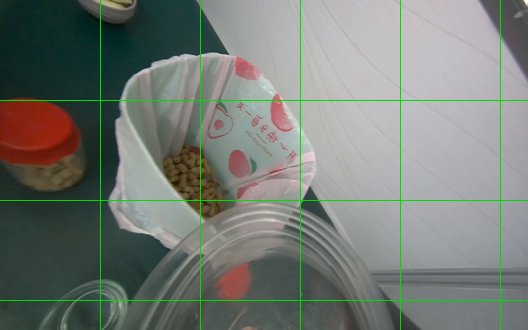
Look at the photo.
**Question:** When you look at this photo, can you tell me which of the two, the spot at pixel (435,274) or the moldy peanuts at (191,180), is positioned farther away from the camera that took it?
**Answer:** Between the spot at pixel (435,274) and the moldy peanuts at (191,180), the more distant from the lens is the spot at pixel (435,274).

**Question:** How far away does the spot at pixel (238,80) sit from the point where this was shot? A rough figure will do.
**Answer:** From where the picture was taken, the spot at pixel (238,80) is about 30 cm away.

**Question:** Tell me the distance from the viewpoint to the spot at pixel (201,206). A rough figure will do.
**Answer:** The depth at the spot at pixel (201,206) is 35 cm.

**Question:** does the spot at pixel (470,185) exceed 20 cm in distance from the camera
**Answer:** yes

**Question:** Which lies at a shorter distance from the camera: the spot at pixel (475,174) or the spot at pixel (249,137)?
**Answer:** Comparing the spot at pixel (475,174) and the spot at pixel (249,137), the smaller distance from the camera belongs to the spot at pixel (249,137).

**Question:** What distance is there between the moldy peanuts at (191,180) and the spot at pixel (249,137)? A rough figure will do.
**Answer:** In the real scene, the moldy peanuts at (191,180) and the spot at pixel (249,137) are separated by 13 cm, point to point.

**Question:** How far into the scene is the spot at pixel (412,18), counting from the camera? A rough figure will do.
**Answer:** The spot at pixel (412,18) lies at roughly 39 cm from the camera.

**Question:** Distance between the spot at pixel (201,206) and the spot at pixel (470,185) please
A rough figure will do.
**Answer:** The distance from the spot at pixel (201,206) to the spot at pixel (470,185) is 60 cm.

